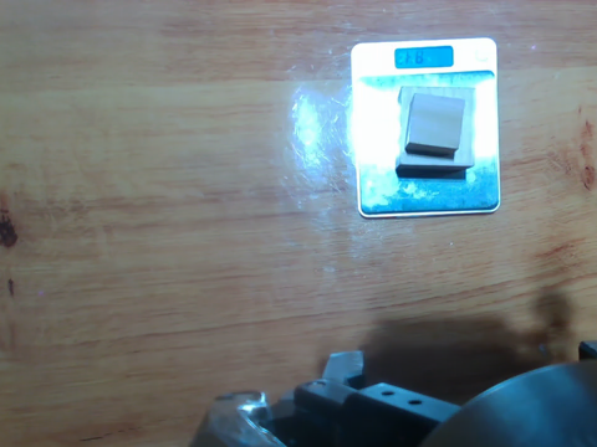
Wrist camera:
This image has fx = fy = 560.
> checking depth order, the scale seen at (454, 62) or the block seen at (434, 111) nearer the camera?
the block
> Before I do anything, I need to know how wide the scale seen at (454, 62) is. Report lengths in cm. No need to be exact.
11 centimetres
